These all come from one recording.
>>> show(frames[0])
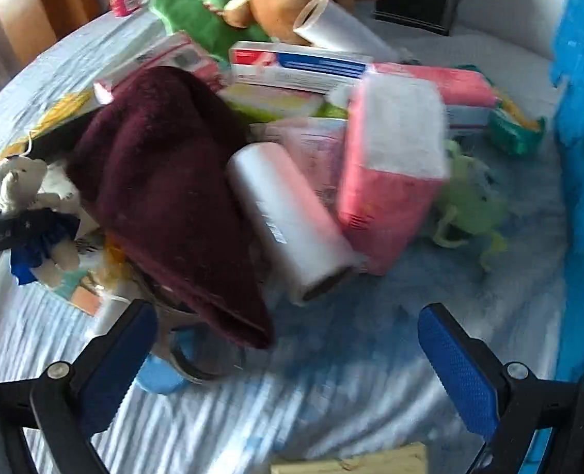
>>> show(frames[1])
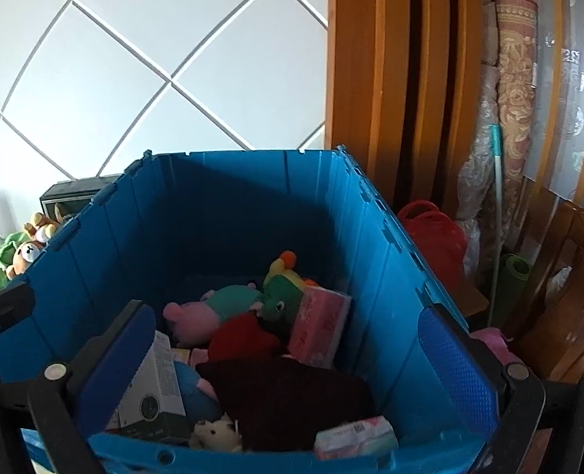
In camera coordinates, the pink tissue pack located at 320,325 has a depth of 43.8 cm.
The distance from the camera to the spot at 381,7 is 63.2 cm.
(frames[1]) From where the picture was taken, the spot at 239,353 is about 45.8 cm away.
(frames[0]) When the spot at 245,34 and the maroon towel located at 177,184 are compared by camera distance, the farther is the spot at 245,34.
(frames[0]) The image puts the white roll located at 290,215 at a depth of 17.5 cm.
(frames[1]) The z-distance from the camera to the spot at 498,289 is 109.4 cm.
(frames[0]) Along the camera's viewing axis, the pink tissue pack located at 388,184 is 14.1 cm out.
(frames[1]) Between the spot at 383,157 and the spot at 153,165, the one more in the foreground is the spot at 153,165.
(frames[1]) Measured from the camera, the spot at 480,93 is 82.8 cm away.
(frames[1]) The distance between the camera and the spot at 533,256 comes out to 112.8 cm.
